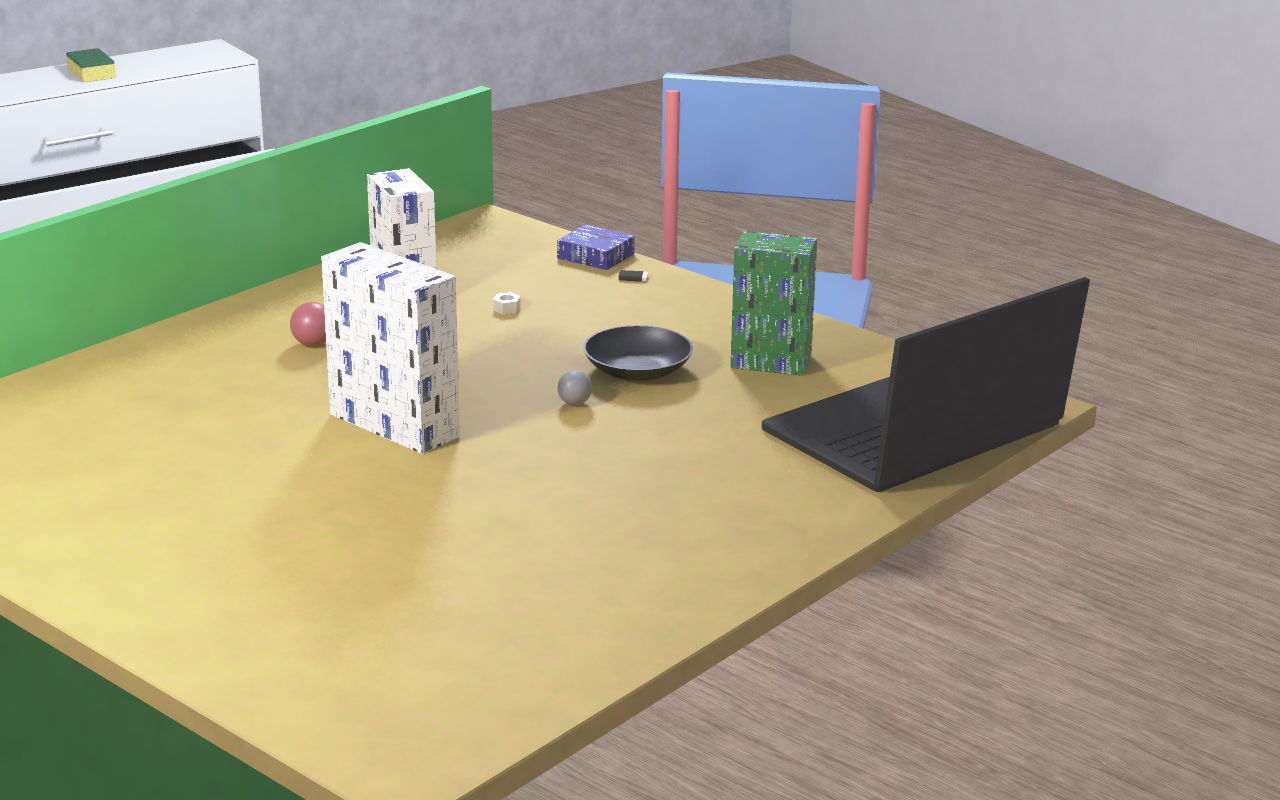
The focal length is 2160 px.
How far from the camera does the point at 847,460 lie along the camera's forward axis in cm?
246.2

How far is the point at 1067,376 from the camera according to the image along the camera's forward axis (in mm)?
2543

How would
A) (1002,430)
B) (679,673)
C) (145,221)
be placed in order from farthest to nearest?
(145,221), (1002,430), (679,673)

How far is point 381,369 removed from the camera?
2488 millimetres

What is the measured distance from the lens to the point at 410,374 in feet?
8.058

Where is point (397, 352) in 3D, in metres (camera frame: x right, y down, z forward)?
(-0.276, -0.054, 2.459)

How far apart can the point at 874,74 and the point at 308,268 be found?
13.942 ft

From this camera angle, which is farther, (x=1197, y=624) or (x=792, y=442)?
(x=1197, y=624)

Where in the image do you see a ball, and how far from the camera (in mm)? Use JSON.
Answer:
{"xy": [574, 387], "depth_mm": 2587}

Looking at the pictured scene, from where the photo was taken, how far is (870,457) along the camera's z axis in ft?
8.095

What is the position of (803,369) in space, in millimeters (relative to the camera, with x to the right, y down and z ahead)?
(204, -38, 2693)

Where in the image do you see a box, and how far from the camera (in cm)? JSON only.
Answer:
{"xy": [773, 302], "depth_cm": 266.4}

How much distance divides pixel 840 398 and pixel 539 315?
1.523 ft

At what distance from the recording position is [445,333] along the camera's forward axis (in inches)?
96.81

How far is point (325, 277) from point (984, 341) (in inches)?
29.85

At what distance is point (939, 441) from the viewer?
2.442 metres

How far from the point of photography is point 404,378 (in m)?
2.466

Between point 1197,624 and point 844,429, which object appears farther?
point 1197,624

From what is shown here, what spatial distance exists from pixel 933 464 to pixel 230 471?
2.616 feet
